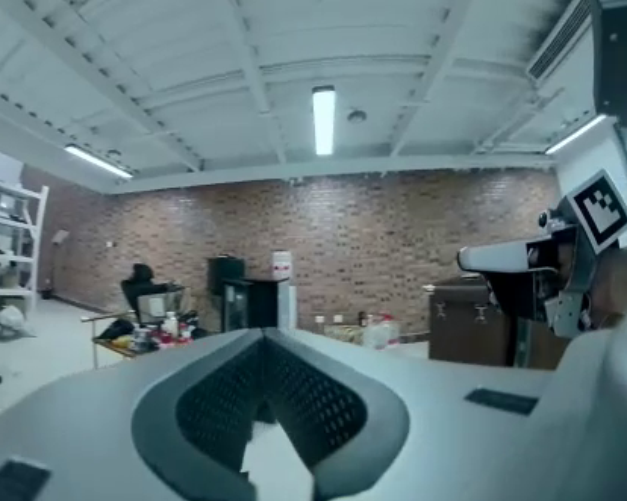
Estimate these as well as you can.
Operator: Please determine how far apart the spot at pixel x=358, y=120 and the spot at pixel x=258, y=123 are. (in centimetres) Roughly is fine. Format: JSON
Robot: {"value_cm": 164}
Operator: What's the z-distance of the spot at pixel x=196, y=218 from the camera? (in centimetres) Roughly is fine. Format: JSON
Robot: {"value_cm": 433}
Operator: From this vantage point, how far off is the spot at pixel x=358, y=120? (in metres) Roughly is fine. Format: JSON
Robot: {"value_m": 2.54}
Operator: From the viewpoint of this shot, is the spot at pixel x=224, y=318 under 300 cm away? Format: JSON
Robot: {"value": true}
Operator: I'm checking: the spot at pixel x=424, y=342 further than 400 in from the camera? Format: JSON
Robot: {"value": false}
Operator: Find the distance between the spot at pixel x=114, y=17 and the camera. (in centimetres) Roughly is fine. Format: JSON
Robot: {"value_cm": 86}
